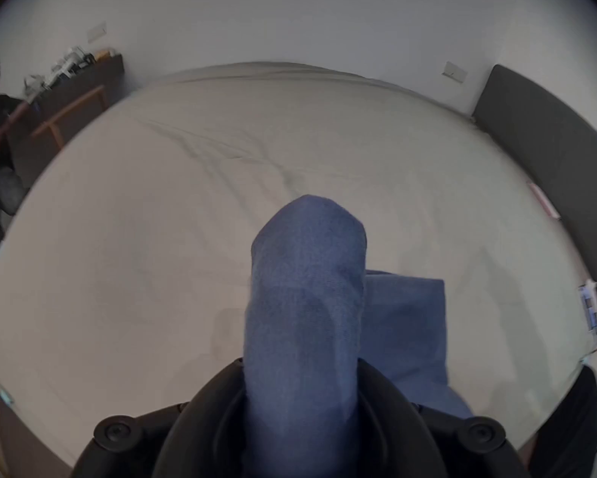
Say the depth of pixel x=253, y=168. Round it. 32 cm
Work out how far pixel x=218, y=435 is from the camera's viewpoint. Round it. 4 cm
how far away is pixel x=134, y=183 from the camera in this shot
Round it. 29 cm
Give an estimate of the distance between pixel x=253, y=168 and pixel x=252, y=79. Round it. 64 cm
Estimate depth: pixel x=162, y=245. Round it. 22 cm
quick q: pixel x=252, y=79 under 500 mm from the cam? nope
